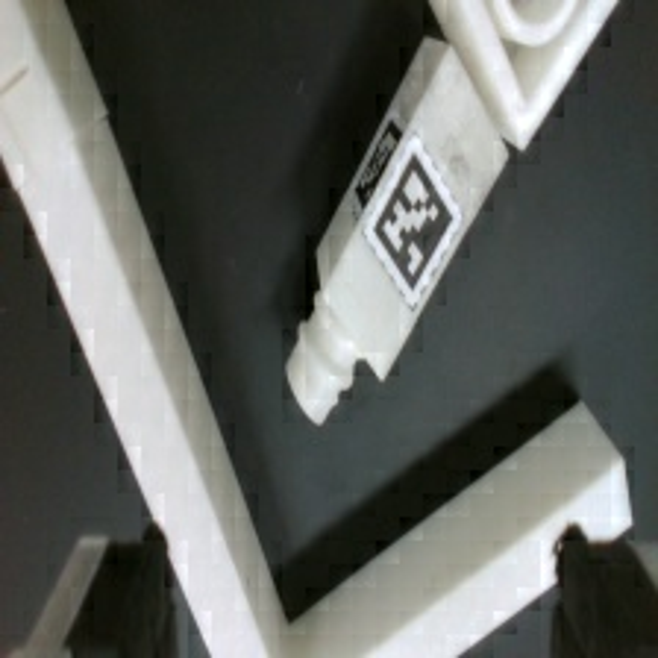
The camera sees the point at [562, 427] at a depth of 8.2 in.
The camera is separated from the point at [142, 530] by 8.0 in.
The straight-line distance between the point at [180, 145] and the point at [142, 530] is 3.8 in.
